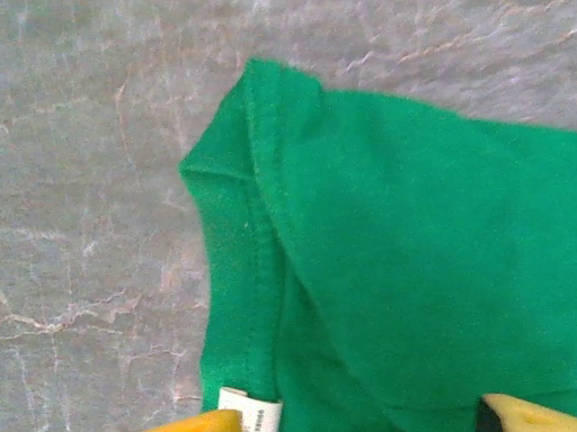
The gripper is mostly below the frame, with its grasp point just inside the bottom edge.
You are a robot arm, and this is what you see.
Is the green fabric @ (417, 259) further left than the gripper is?
[1] No
[2] Yes
Answer: 1
Is the white printed care label @ (259, 416) further left than the gripper is?
[1] Yes
[2] No
Answer: 1
Check the wrist cam and decide if the hand goes up or down to aim at the green fabric @ (417, 259).
[1] up
[2] down
Answer: 1
In the direction the gripper is pointing, how far off is the green fabric @ (417, 259)?
[1] 5.2 centimeters
[2] 8.9 centimeters
[3] 25.8 centimeters
[4] 15.2 centimeters
Answer: 1
How far is the white printed care label @ (259, 416) in front of your fingers, counting only the direction they point?
[1] 3.7 centimeters
[2] 6.3 centimeters
Answer: 1
